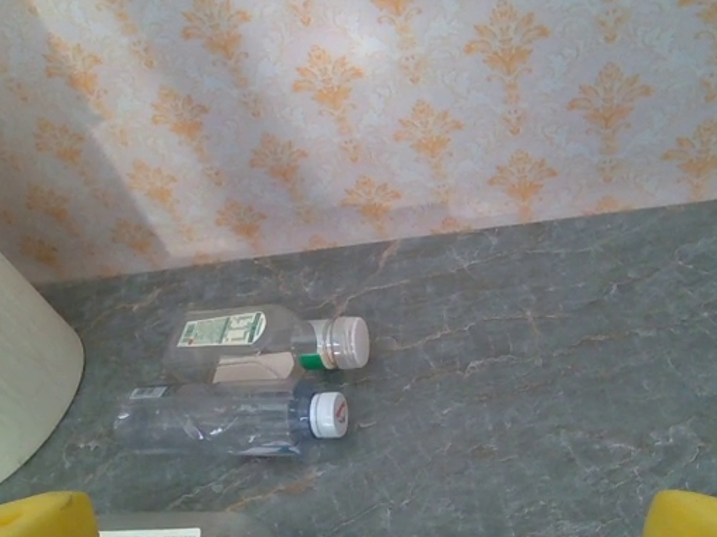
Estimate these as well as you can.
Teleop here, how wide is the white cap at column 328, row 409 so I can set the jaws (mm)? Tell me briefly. About 28 mm, judging by the image.
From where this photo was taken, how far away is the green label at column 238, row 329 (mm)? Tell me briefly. Around 437 mm.
